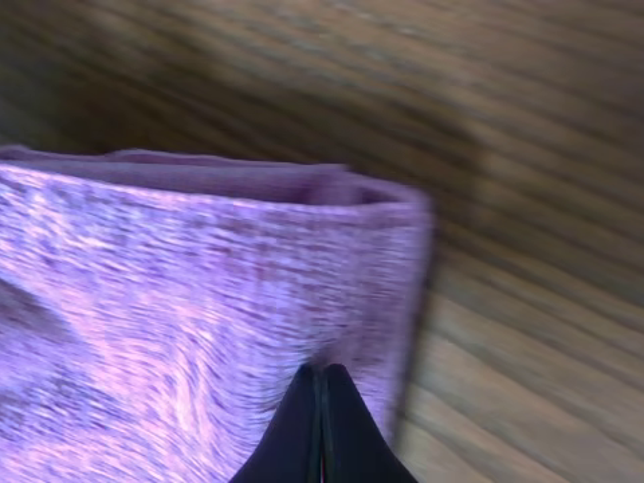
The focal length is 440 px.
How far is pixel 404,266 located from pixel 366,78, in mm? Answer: The distance of pixel 404,266 from pixel 366,78 is about 52 millimetres.
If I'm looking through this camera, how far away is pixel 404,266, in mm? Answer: Looking through the camera, pixel 404,266 is about 119 millimetres away.
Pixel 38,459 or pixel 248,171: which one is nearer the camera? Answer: Of pixel 38,459 and pixel 248,171, the camera is closer to pixel 248,171.
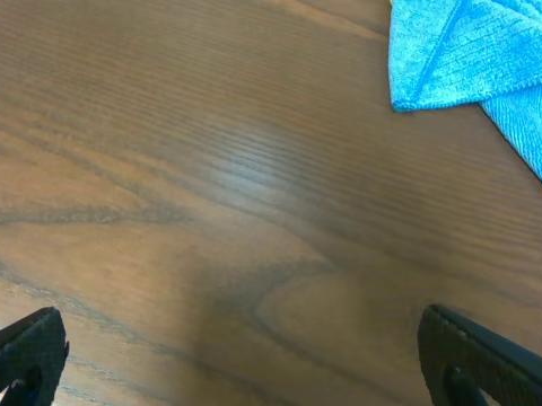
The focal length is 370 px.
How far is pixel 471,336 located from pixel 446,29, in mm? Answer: The distance of pixel 471,336 from pixel 446,29 is about 248 millimetres.
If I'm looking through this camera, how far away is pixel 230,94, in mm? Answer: Looking through the camera, pixel 230,94 is about 230 millimetres away.
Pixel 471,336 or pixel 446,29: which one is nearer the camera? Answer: Of pixel 471,336 and pixel 446,29, the camera is closer to pixel 471,336.
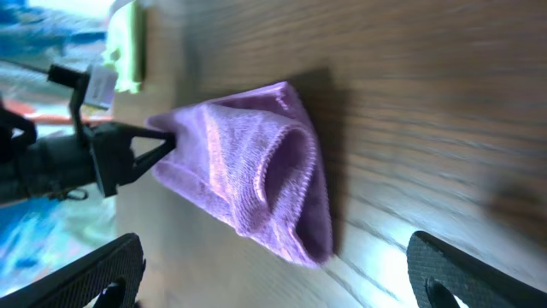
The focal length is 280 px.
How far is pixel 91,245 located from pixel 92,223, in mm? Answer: The distance of pixel 91,245 from pixel 92,223 is about 107 millimetres.
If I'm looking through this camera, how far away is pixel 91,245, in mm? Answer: Looking through the camera, pixel 91,245 is about 1191 millimetres away.
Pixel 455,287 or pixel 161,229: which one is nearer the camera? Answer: Of pixel 455,287 and pixel 161,229, the camera is closer to pixel 455,287.
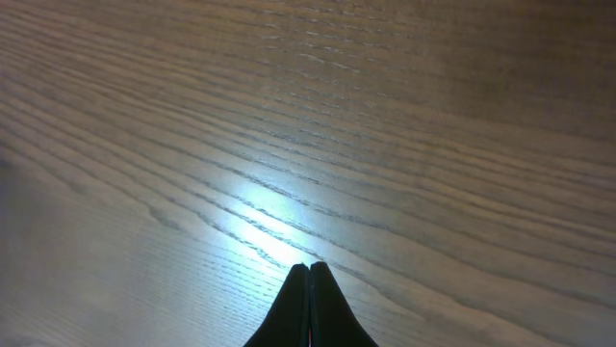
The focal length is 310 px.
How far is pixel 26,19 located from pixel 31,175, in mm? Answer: The distance of pixel 26,19 from pixel 31,175 is about 126 millimetres.
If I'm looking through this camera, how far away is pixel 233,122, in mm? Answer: Looking through the camera, pixel 233,122 is about 201 millimetres away.
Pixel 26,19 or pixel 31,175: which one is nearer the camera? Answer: Of pixel 26,19 and pixel 31,175, the camera is closer to pixel 26,19.
